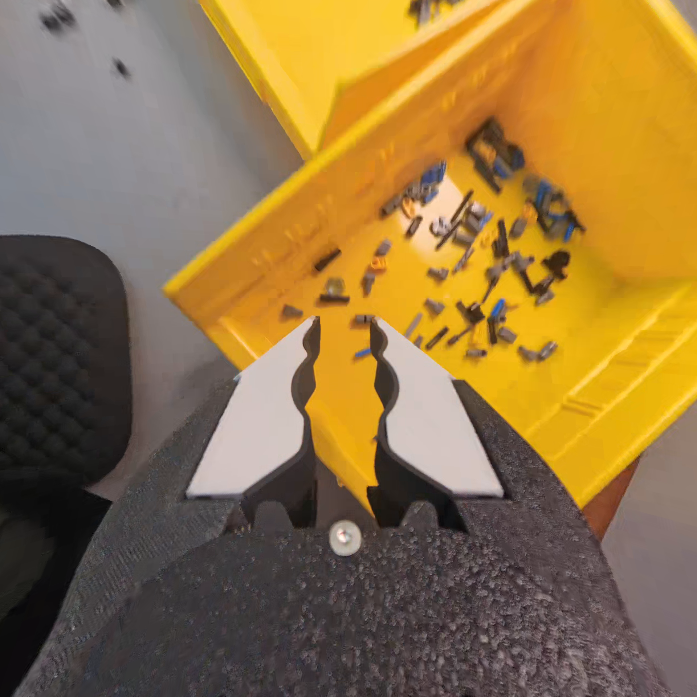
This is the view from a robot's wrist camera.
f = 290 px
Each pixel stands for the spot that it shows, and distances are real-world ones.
| distance point (x=662, y=72) to point (x=668, y=362) | 0.160 m. |
| point (x=668, y=362) depth | 0.172 m. |
| point (x=583, y=25) distance from viewpoint | 0.170 m. |
| shallower of point (x=662, y=72) and point (x=243, y=165) | Point (x=662, y=72). |
| point (x=275, y=433)-point (x=651, y=49) closer to camera | Point (x=275, y=433). |
| 3D distance between point (x=651, y=49) and point (x=243, y=165) | 0.256 m. |
